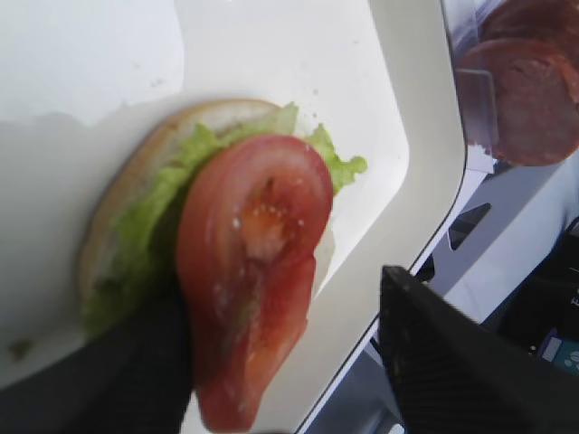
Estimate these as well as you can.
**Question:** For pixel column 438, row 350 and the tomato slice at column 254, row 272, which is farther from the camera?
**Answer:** the tomato slice at column 254, row 272

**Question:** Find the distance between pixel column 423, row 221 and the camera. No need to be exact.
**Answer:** about 21 centimeters

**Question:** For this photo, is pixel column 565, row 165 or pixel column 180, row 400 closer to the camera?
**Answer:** pixel column 180, row 400

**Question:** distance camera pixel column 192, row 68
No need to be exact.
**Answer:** about 12 centimeters

